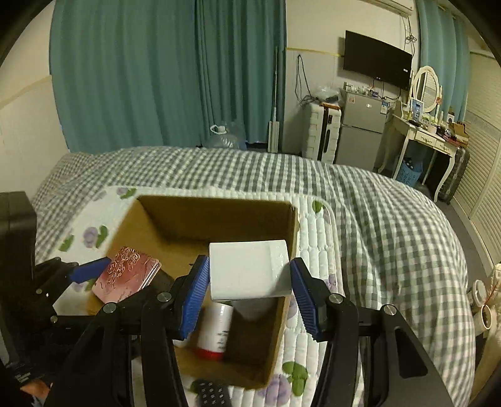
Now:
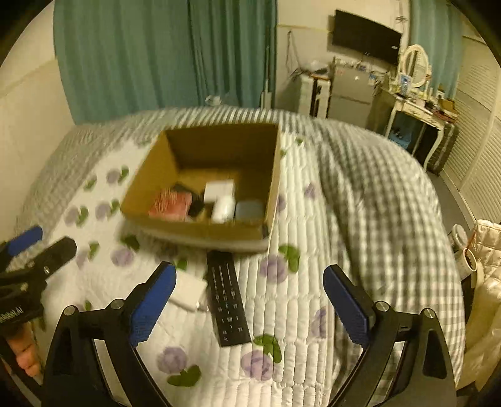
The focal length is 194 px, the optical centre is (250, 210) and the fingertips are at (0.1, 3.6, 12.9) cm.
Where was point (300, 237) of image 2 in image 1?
[311, 356]
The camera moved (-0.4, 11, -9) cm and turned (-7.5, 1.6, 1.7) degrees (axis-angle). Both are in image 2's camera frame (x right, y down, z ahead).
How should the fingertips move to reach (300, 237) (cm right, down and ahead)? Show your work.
In image 1: (311, 356)
Lens distortion: too large to triangulate
Depth by eye ≈ 29.6 cm
Right of the camera ≈ 8.0 cm
Down from the camera ≈ 4.3 cm
From the fingertips = (right, down, depth) − fingertips = (8.0, 4.3, 29.6) − (0.1, 3.6, 12.9) = (7.9, 0.7, 16.7) cm
Would closing now pinch that exact spot? no
